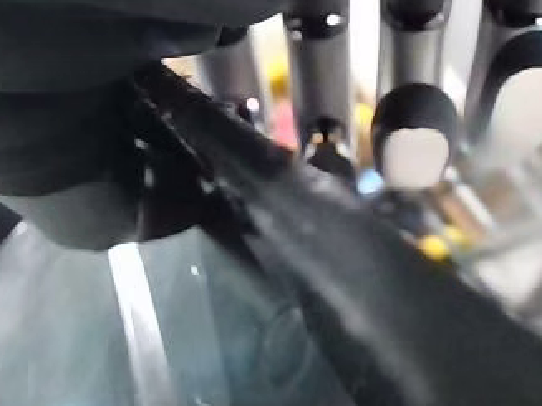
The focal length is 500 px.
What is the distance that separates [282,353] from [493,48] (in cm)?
7.5

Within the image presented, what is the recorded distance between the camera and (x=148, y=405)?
0.091 m

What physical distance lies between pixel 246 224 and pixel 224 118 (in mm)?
21

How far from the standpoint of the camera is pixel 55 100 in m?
0.066

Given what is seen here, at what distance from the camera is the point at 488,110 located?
0.105 m

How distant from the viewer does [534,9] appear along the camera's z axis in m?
0.088

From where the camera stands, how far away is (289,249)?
0.210 ft

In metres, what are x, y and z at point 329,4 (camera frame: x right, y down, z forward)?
(0.013, -0.044, 0.107)

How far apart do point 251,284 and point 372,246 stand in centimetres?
2.2

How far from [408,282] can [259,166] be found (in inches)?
1.21

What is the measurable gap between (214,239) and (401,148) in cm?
5.6

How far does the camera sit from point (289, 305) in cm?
6.6

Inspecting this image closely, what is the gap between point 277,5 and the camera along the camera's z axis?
0.220 ft

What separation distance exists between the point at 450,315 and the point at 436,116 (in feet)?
0.250

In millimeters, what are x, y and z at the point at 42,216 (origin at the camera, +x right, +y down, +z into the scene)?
(-35, 2, 84)

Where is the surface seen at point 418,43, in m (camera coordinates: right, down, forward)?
(0.035, -0.038, 0.114)

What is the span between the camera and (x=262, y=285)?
71 millimetres

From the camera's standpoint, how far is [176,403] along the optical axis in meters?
0.086
